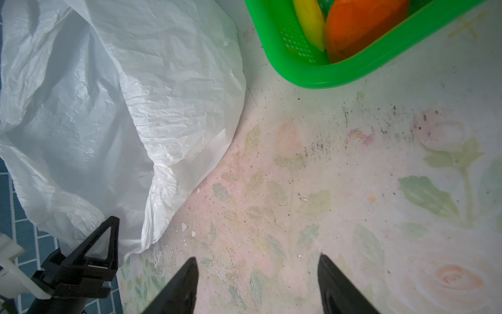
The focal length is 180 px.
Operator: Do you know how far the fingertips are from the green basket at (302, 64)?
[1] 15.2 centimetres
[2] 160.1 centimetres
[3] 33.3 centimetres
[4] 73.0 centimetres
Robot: [1]
